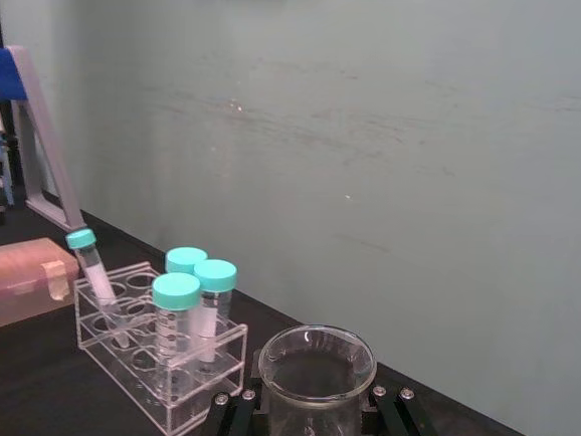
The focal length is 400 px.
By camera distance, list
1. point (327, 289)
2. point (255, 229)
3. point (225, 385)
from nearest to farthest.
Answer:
point (225, 385)
point (327, 289)
point (255, 229)

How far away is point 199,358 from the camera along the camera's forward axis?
31.6cm

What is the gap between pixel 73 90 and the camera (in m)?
1.36

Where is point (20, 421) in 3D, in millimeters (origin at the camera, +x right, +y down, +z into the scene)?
(-208, 157, 301)

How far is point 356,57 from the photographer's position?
0.74 meters

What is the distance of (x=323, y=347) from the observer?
15.6cm

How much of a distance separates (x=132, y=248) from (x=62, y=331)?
0.22 m

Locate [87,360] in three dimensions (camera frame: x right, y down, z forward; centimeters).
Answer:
(-19.3, 13.6, 37.3)

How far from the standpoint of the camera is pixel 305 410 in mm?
126

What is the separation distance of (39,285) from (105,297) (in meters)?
0.11

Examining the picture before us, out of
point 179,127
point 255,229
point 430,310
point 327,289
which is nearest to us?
point 430,310

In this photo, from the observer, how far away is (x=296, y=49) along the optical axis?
0.82 meters

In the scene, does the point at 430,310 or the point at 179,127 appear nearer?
the point at 430,310

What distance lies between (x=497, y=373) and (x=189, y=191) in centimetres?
86.0

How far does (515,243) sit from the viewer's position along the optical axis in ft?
2.13

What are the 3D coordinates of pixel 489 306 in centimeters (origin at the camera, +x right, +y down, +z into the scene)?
(35.7, 16.0, 70.1)

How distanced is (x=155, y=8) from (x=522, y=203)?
98.1cm

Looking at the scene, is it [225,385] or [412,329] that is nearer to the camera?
[225,385]

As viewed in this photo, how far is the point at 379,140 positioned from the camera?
75.3 centimetres

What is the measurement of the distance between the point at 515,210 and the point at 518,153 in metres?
0.09

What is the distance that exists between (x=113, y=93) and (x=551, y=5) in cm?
114.2

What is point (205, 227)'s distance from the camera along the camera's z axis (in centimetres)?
111.3

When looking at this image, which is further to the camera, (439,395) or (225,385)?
(439,395)
